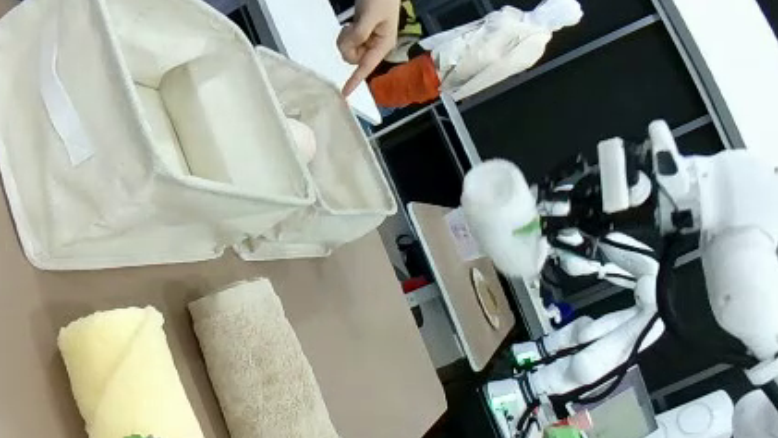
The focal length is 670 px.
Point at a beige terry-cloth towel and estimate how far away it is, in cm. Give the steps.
Location: (285, 437)
Opposite edges: (224, 416), (313, 376)
Size in pixels = √((313 - 224)² + (416 - 376)²) = 98 px
Real size ≈ 8.8 cm
Depth = focal length × real size / size in pixels = 670 × 8.8 / 98 = 60.2 cm
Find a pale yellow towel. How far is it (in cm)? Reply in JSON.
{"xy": [126, 381], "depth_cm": 41.7}
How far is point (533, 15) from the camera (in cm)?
314.9
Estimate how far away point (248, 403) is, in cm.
56.5
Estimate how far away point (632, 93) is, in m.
3.908
